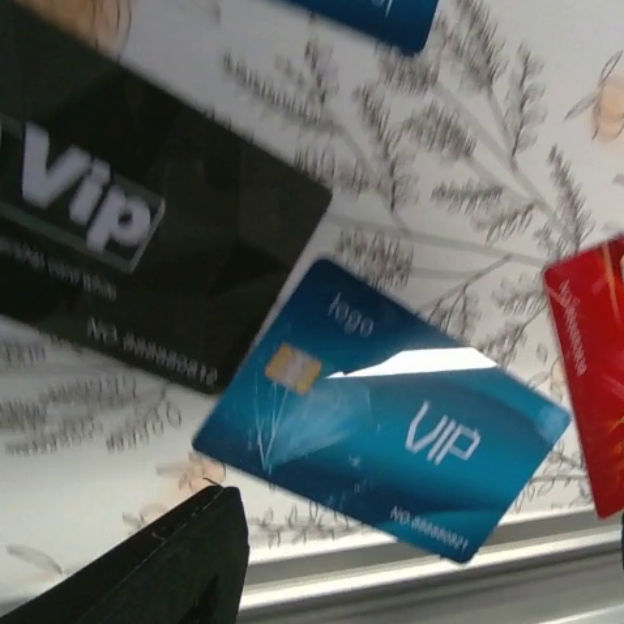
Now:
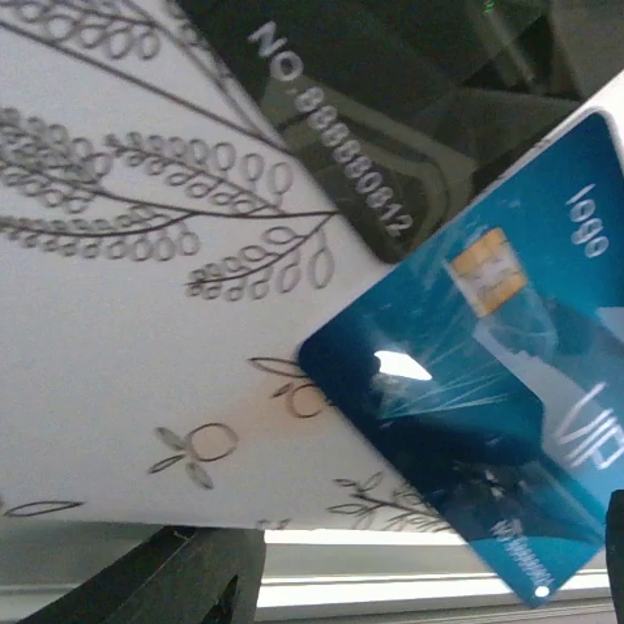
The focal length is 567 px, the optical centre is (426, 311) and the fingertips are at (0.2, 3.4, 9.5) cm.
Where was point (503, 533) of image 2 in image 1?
[402, 516]
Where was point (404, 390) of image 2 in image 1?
[272, 449]
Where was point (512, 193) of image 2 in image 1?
[284, 323]
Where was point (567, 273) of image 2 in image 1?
[352, 349]
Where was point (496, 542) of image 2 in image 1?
[402, 524]
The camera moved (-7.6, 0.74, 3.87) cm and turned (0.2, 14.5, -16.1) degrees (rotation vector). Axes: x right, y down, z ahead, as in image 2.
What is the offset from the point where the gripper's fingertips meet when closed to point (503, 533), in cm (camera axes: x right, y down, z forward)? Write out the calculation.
Match in image 1: (402, 516)
Lens distortion: small
Corrected for the turn = (402, 516) rotated by (-0.2, -14.5, 16.1) degrees = (194, 494)
Parallax in x = 194 - 503 = -309 px
Pixels from centre = 194 - 426 = -232 px
Depth = (focal length * move right - pixels from centre * move ahead) / parallax = (567 * (-7.6) - (-232) * 3.87) / (-309) = (-4309.2 - (-897.84)) / (-309) = -3411.36 / (-309) = 11.0 cm
Right of the camera = (x - centre x) * depth / focal length = (503 - 426) * 11.0 / 567 = 1.5 cm
Down from the camera = (y - centre y) * depth / focal length = (533 - 311) * 11.0 / 567 = 4.3 cm
From the fingertips = (right, down, depth) - fingertips = (1.5, 4.3, 11.0) - (0.2, 3.4, 9.5) = (1.3, 0.9, 1.5) cm
Between the fingers? maybe
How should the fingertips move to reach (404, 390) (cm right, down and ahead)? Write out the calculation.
Match in image 1: (272, 449)
Lens distortion: small
Corrected for the turn = (272, 449) rotated by (-0.2, -14.5, 16.1) degrees = (66, 392)
Parallax in x = 66 - 404 = -338 px
Pixels from centre = 66 - 426 = -360 px
Depth = (focal length * move right - pixels from centre * move ahead) / parallax = (567 * (-7.6) - (-360) * 3.87) / (-338) = (-4309.2 - (-1393.2)) / (-338) = -2916 / (-338) = 8.6 cm
Right of the camera = (x - centre x) * depth / focal length = (404 - 426) * 8.6 / 567 = -0.3 cm
Down from the camera = (y - centre y) * depth / focal length = (390 - 311) * 8.6 / 567 = 1.2 cm
From the fingertips = (right, down, depth) - fingertips = (-0.3, 1.2, 8.6) - (0.2, 3.4, 9.5) = (-0.5, -2.2, -0.9) cm
Between the fingers? no
